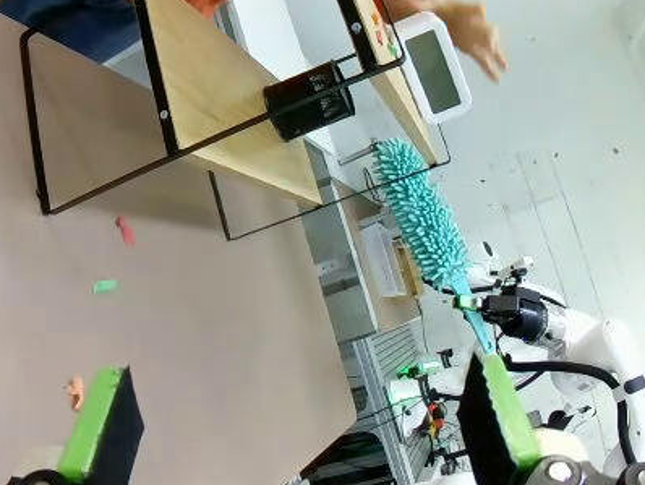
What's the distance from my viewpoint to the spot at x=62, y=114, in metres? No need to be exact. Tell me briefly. Relative to the camera, the spot at x=62, y=114 sits at a depth of 0.59 m.
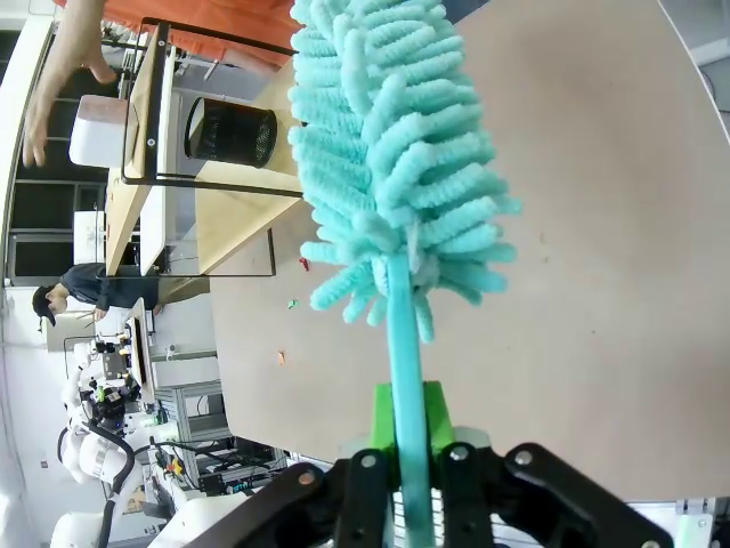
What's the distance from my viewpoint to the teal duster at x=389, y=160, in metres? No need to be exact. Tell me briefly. Relative to the camera, the teal duster at x=389, y=160 sits at a depth of 0.14 m.
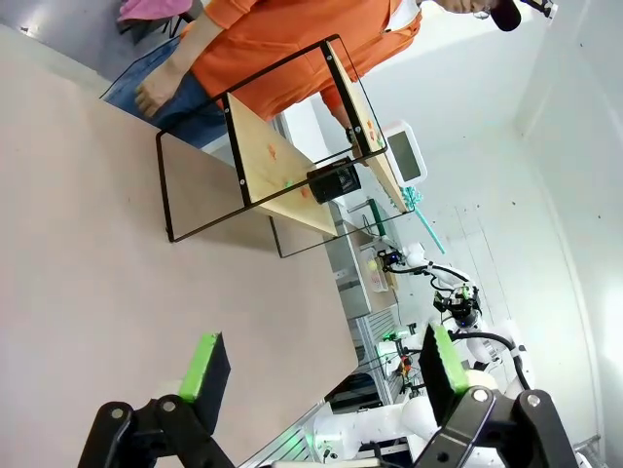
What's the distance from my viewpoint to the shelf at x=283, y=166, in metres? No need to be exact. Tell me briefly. Relative to the camera, the shelf at x=283, y=166 sits at a depth of 0.66 m.
